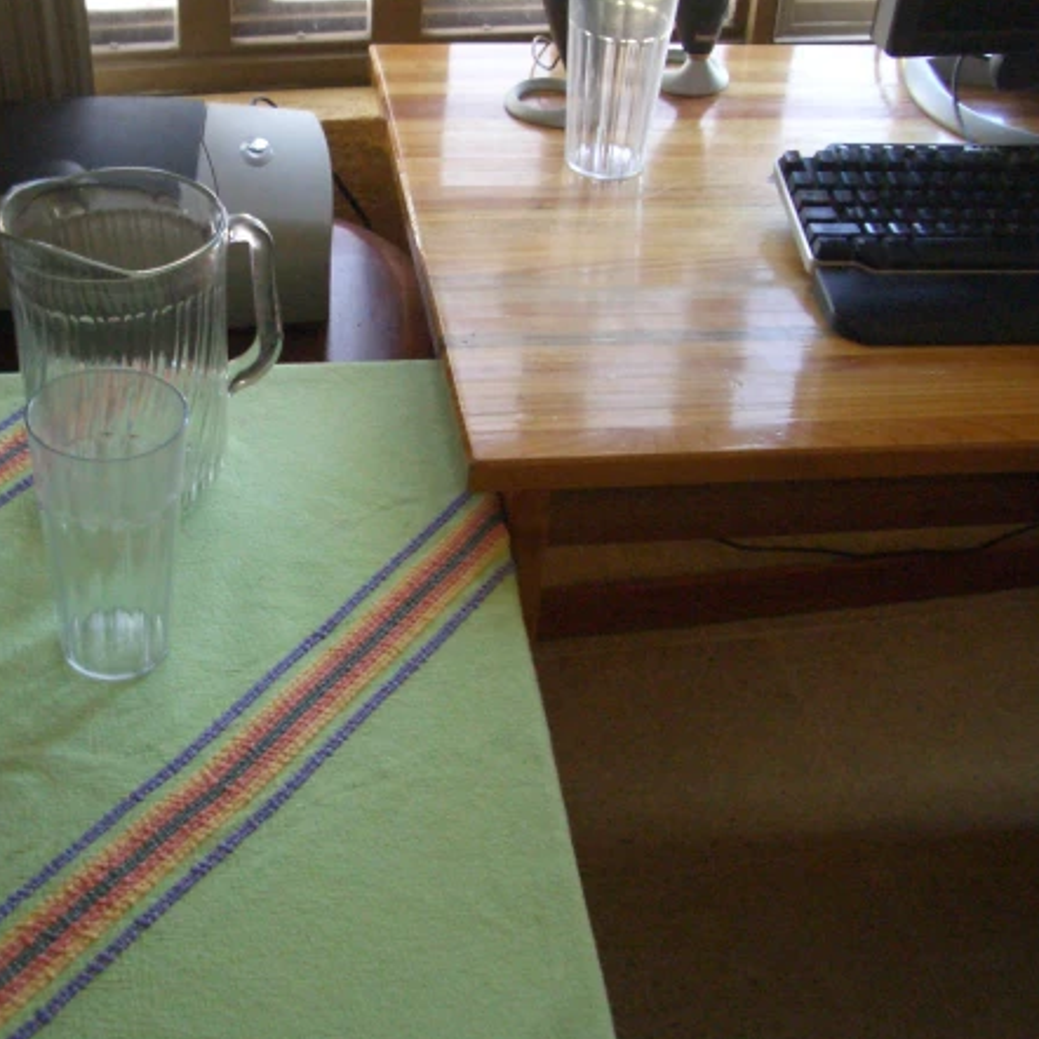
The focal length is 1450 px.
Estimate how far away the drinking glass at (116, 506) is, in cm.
74.3
